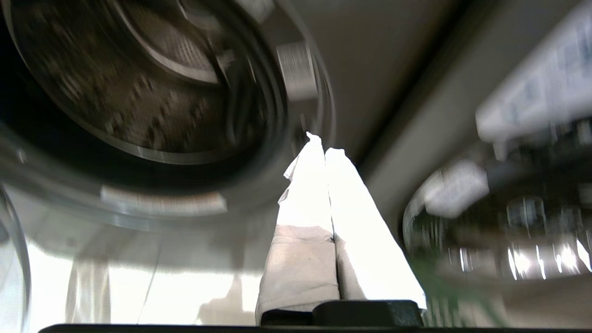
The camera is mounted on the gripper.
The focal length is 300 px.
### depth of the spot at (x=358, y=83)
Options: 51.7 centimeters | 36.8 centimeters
36.8 centimeters

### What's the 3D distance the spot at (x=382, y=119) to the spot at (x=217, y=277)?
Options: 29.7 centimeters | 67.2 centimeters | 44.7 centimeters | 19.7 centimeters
67.2 centimeters

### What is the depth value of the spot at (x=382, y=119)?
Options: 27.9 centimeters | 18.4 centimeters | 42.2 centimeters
42.2 centimeters

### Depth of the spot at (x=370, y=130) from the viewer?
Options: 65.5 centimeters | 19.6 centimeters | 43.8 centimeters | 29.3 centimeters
43.8 centimeters

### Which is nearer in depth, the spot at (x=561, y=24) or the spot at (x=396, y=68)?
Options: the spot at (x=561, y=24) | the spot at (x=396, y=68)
the spot at (x=561, y=24)

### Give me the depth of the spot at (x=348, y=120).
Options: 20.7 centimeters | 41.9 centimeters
41.9 centimeters

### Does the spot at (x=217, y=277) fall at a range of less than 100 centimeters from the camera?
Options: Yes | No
Yes

